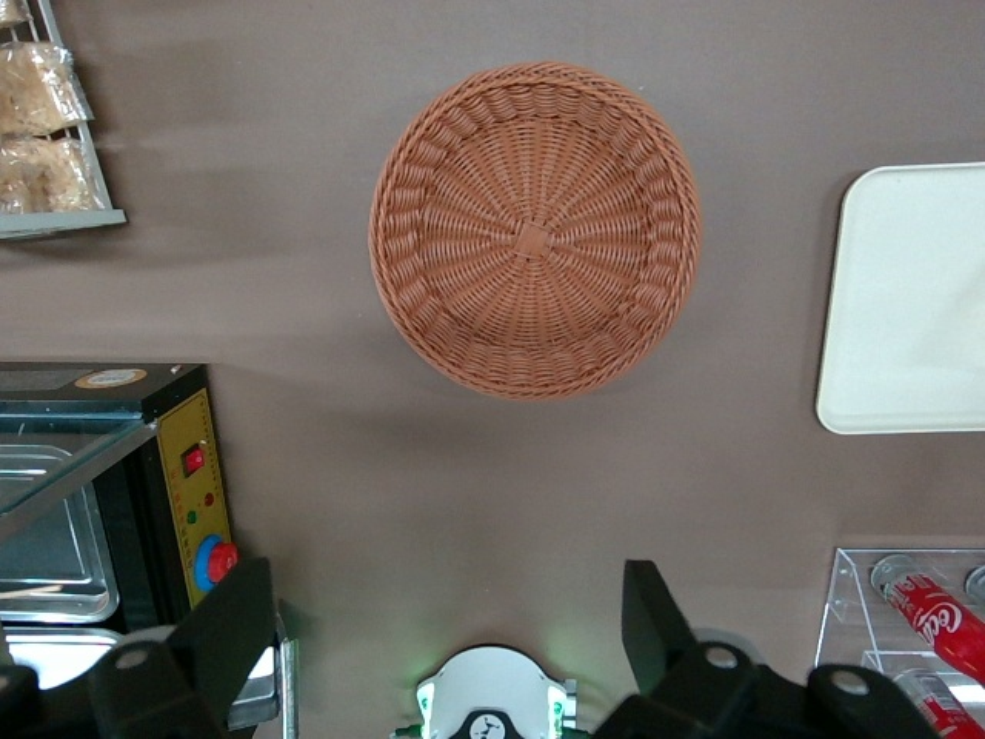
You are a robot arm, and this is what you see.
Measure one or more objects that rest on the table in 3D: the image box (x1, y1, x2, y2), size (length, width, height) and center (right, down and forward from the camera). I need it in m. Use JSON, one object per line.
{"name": "round wicker basket", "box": [369, 63, 700, 399], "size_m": [0.284, 0.282, 0.058], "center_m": [0.038, -0.118, 0.557]}

